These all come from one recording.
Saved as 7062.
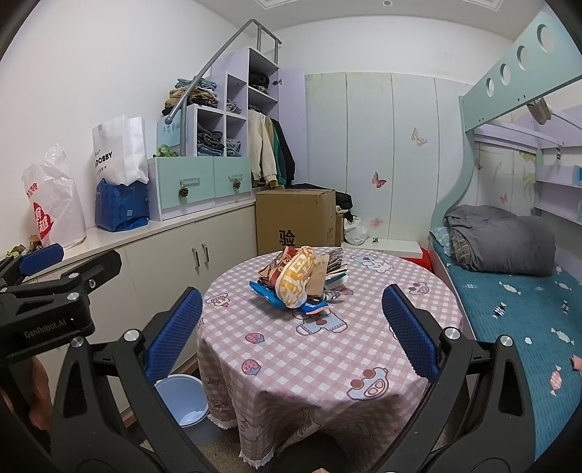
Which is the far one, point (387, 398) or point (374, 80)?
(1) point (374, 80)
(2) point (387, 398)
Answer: 1
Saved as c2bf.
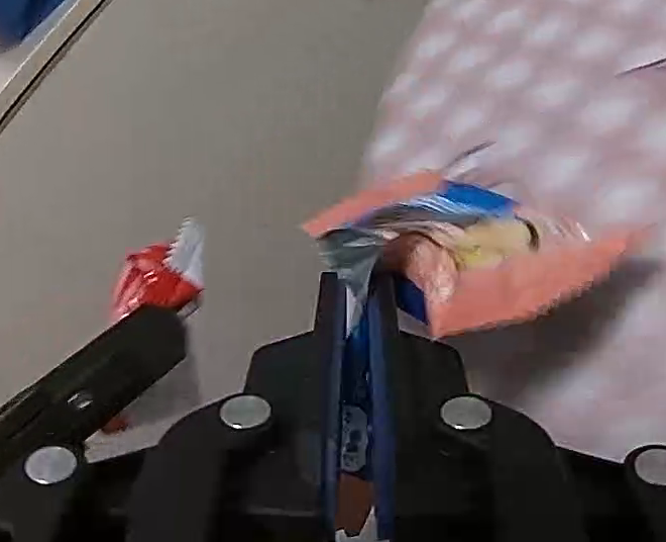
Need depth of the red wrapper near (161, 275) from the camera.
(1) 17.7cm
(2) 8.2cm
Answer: 1
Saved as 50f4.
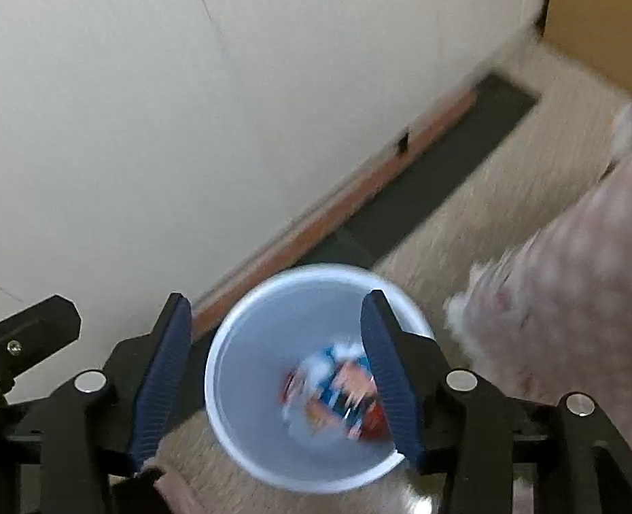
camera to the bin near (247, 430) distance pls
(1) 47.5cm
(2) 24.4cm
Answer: 1
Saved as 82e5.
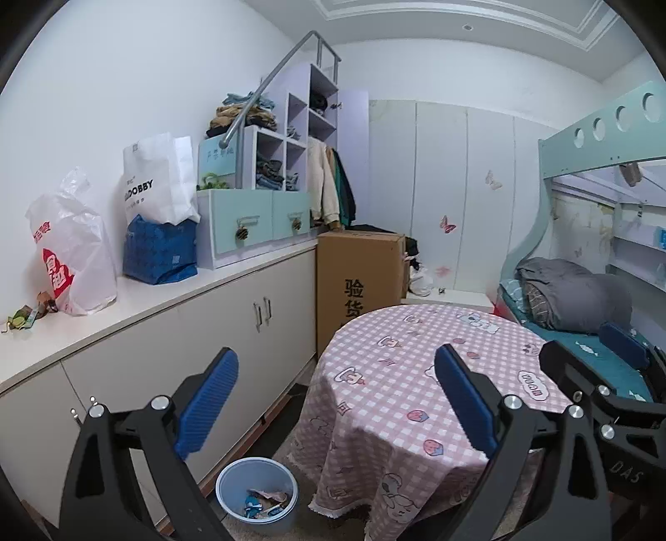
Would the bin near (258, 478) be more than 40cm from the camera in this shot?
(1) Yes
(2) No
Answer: 1
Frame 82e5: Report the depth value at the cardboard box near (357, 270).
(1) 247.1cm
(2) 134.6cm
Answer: 2
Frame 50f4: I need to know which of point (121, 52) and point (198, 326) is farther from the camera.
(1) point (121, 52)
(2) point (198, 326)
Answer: 2
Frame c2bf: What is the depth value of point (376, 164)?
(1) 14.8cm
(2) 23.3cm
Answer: 2
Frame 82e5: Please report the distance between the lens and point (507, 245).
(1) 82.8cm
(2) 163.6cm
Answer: 2
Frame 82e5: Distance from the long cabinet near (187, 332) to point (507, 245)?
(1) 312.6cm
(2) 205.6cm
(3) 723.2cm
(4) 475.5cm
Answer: 2
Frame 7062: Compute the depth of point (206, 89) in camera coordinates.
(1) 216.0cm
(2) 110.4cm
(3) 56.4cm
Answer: 2
